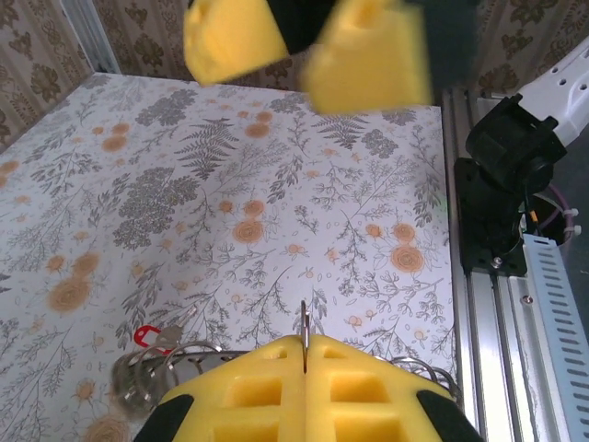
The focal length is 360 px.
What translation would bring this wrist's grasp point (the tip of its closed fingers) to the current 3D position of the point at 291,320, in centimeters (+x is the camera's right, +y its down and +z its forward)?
(-0.9, 7.3, 29.4)

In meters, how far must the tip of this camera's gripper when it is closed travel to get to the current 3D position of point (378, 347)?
0.302

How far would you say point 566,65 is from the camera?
1.130 feet

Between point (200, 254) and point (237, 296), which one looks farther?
point (200, 254)

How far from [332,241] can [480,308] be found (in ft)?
0.604

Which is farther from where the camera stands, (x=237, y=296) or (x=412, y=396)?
(x=237, y=296)

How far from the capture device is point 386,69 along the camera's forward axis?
0.112 metres

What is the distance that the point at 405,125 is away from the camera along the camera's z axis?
0.610 metres

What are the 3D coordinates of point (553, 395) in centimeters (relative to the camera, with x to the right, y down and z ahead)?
(24.2, 16.4, 33.5)

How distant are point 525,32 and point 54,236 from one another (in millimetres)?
784

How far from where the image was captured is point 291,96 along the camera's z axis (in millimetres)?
676

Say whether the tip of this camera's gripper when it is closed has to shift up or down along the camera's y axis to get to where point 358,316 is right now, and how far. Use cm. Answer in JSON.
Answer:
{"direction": "down", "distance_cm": 6.9}

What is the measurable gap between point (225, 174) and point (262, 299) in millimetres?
219

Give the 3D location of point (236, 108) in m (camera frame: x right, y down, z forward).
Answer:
(-0.113, -0.207, 0.654)

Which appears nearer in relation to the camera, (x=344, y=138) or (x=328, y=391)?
(x=328, y=391)

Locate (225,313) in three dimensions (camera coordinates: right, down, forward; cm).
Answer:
(-8.0, 10.1, 39.5)

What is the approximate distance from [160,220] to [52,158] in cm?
24.9

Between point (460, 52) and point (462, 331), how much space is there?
1.086 ft

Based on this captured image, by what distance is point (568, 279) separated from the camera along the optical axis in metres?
0.414

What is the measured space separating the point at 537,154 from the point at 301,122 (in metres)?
0.369

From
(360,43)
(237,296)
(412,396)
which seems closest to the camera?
(412,396)

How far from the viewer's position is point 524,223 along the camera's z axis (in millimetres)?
469

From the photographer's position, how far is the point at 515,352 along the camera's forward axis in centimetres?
36.3

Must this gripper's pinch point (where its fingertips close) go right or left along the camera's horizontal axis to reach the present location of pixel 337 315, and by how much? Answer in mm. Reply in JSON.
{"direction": "right", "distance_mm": 41}

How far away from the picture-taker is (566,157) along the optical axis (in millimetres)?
552

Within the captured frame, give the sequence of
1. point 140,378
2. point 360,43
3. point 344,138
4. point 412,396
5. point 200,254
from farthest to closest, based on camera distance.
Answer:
point 344,138 → point 200,254 → point 140,378 → point 360,43 → point 412,396

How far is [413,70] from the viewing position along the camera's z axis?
0.112 m
